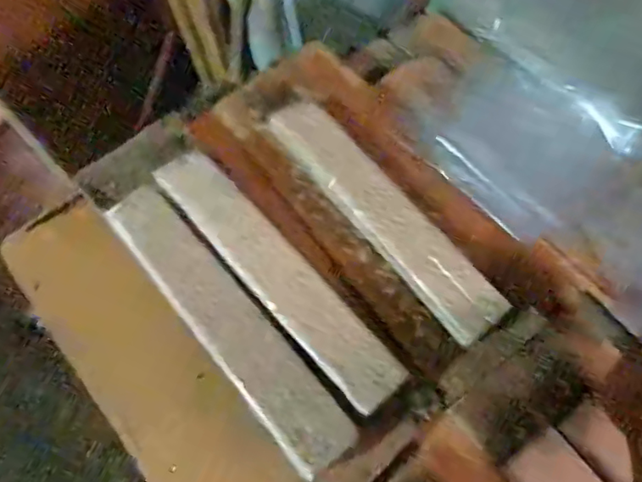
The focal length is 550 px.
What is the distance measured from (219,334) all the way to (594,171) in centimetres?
55.4

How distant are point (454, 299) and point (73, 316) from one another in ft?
1.502

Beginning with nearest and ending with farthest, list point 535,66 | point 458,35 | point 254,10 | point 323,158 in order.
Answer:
point 323,158
point 535,66
point 458,35
point 254,10

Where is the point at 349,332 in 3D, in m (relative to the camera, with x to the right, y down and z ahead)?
(0.031, 0.098, 0.586)

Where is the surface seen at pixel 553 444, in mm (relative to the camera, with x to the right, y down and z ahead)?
(232, 203, 547)

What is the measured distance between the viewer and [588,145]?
29.76 inches

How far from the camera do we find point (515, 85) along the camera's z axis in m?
0.780

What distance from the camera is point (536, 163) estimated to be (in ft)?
2.599

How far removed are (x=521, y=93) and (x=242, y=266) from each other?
475 mm

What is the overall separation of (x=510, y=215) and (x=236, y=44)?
2.928 feet

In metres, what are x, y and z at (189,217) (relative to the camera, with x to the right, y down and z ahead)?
(-0.149, -0.026, 0.621)

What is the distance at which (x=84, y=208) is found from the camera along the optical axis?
68.1 cm

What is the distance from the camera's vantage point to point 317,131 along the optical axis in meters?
0.701

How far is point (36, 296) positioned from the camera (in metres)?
0.654

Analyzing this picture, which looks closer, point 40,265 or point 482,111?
point 40,265

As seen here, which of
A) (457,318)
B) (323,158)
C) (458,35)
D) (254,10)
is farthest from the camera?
(254,10)

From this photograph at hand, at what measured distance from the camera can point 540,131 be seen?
78.2 cm

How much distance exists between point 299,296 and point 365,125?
0.975 feet

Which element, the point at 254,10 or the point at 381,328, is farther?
the point at 254,10

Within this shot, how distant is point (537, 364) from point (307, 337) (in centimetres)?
24.8

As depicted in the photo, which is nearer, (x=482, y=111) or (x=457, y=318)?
(x=457, y=318)

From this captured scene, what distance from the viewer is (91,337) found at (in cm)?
67.1

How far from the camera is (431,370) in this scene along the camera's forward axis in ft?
1.997
